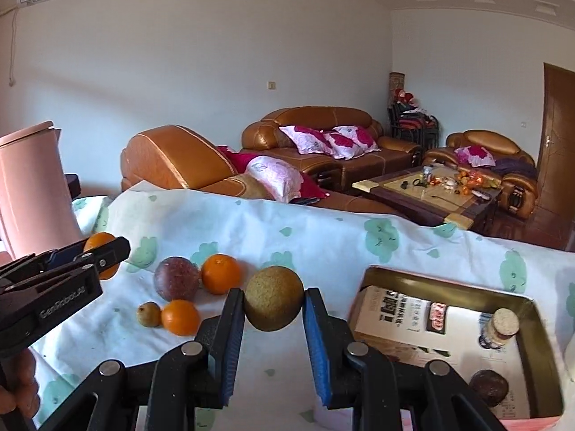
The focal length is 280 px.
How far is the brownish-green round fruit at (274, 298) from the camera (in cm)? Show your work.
Real size ≈ 2.9 cm
Opposite edges: (273, 265), (275, 331)
Size in pixels = √((275 − 273)² + (331 − 265)²) = 66 px
Depth = focal length × real size ÷ size in pixels = 280 × 2.9 ÷ 66 = 12.3 cm
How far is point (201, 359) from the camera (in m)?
0.07
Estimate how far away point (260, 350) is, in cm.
22.4
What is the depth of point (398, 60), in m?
3.67
